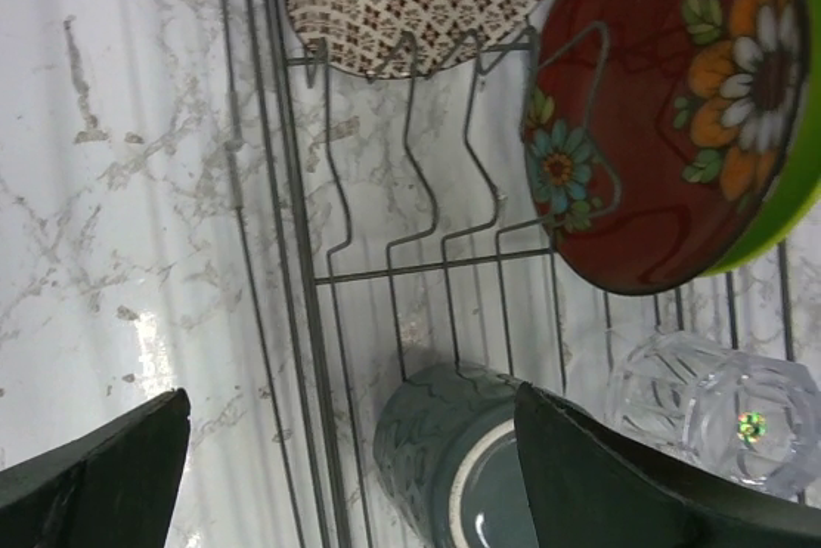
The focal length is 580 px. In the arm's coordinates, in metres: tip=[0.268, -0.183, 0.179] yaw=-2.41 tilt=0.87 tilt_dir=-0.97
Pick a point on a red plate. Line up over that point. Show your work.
Red plate: at (700, 81)
Where the gripper would land: (305, 357)
Error right in the picture ≈ 0.144 m
Error up in the picture ≈ 0.113 m
Picture right, in the arm's axes = (cos(yaw), sin(yaw)) = (cos(-2.41), sin(-2.41)) = (-0.744, -0.668)
Picture up, in the arm's axes = (-sin(yaw), cos(yaw)) = (0.668, -0.744)
Move = error right × picture right + error up × picture up = 0.144 × (-0.744, -0.668) + 0.113 × (0.668, -0.744) = (-0.032, -0.180) m
Target = tip + move = (0.268, -0.183) + (-0.032, -0.180) = (0.236, -0.363) m
Length of the move = √((-0.032)² + (-0.180)²) = 0.183 m
Lined up already (within 0.02 m)? 0.183 ≥ 0.02, so no
